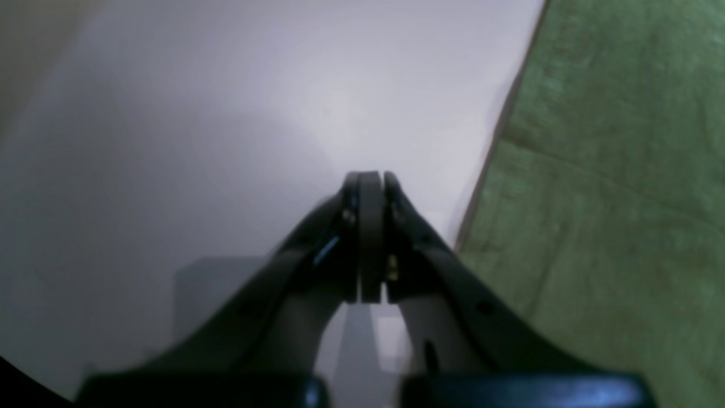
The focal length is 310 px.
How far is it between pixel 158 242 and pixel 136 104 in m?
0.069

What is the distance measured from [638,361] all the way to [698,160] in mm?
91

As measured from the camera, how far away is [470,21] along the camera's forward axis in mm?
141

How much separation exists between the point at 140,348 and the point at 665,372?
0.227 meters

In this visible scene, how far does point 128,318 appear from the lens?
0.458 feet

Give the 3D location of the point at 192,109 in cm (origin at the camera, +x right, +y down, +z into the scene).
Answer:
(-8.4, -4.7, 14.6)

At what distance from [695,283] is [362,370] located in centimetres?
14.6

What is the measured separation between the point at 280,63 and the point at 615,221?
0.167 meters

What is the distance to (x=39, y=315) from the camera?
14.3cm

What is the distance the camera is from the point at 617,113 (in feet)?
0.443

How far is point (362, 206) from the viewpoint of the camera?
0.334 feet

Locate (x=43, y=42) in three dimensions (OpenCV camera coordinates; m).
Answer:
(-0.168, -0.085, 0.155)

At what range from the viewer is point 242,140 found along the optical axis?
0.471 ft

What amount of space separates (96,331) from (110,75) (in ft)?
0.405

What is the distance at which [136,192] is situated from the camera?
0.145 metres

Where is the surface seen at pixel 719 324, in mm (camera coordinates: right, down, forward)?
(148, 49, 126)

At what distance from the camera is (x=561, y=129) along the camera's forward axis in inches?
5.36

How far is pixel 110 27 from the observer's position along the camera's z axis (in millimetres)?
152
